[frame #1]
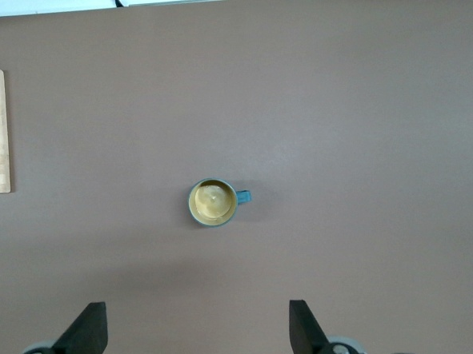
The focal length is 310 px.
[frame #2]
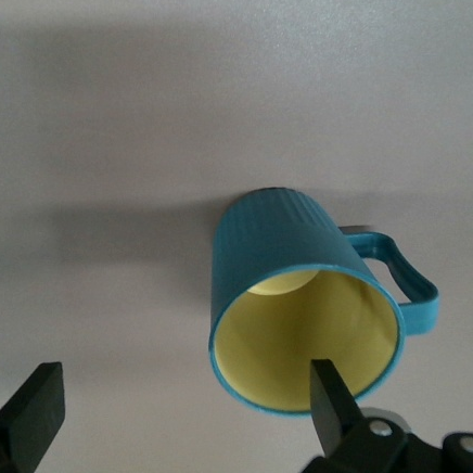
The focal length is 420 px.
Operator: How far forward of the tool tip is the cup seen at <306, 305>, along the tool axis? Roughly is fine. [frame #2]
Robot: 9 cm
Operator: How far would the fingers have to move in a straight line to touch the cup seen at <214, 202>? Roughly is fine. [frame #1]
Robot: 42 cm
